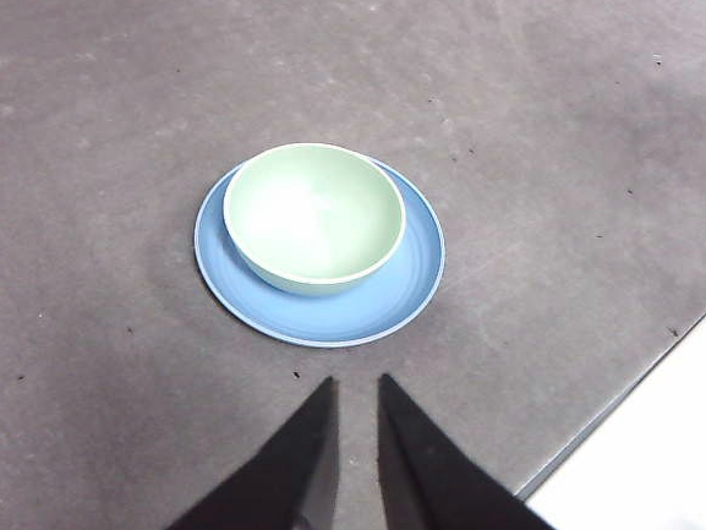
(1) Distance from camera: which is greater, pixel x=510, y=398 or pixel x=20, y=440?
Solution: pixel x=510, y=398
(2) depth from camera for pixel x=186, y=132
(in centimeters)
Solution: 52.6
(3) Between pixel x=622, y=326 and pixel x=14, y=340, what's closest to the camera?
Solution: pixel x=14, y=340
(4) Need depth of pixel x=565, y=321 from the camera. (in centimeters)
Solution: 46.3
